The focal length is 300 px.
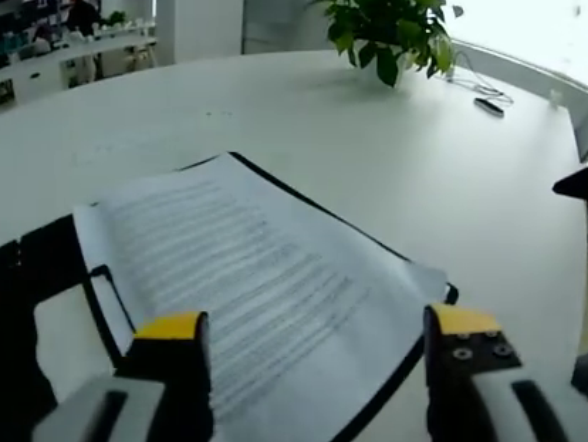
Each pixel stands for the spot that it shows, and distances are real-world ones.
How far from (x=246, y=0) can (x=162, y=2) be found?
1230 millimetres

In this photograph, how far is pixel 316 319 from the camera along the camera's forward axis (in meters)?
0.19

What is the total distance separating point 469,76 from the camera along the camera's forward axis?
1.18 m

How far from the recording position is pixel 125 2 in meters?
4.27

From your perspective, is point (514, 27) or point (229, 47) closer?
point (514, 27)

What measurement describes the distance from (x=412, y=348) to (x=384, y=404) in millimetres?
47

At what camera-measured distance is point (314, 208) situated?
0.959ft

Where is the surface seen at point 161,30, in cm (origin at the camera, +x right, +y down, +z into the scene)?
(-134.0, -176.3, 225.1)

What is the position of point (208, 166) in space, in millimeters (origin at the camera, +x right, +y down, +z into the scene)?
(-103, -62, 343)

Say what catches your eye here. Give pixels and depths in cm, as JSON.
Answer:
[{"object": "pages", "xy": [257, 289], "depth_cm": 21.3}]

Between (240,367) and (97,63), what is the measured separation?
4854 millimetres

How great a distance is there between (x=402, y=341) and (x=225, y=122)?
425 millimetres

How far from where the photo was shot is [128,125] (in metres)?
0.45

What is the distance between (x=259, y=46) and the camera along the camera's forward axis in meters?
3.17

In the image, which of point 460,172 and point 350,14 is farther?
point 350,14

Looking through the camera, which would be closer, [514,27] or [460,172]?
[460,172]

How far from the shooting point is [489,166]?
1.325 feet

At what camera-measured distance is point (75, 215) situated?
25.6 centimetres
